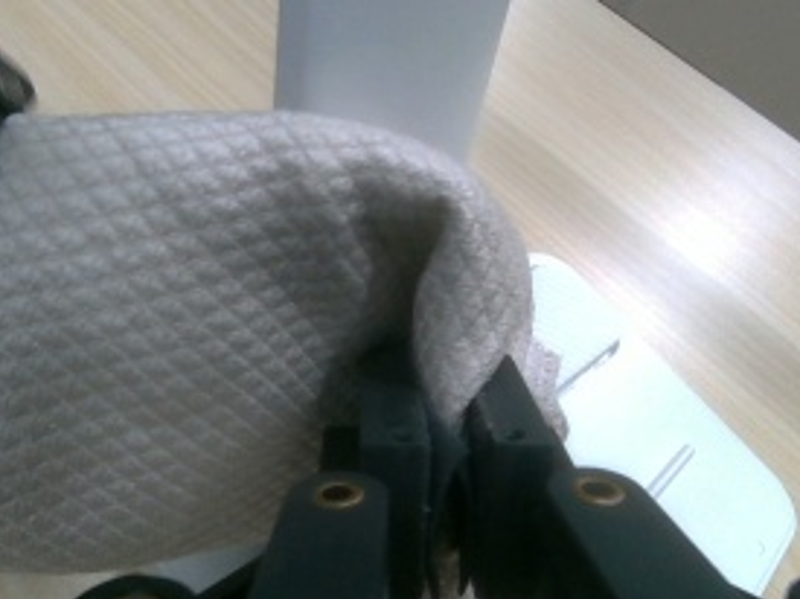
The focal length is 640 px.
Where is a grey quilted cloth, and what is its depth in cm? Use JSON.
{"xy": [167, 382], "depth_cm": 8.0}
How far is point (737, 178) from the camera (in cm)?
36.8
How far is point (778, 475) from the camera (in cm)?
22.4
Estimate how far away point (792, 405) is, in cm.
25.2
